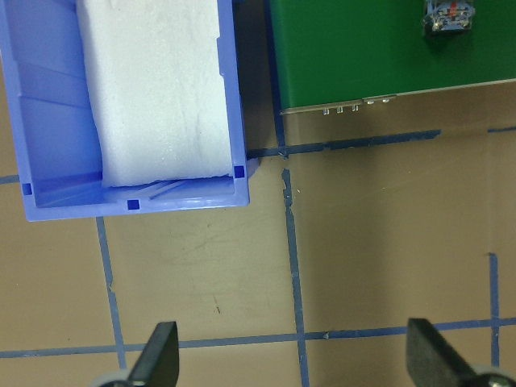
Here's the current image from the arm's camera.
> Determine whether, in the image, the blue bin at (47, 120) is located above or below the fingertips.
above
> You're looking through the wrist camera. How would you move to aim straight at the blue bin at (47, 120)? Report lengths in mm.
left by 215 mm; up by 105 mm
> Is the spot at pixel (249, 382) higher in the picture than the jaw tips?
no
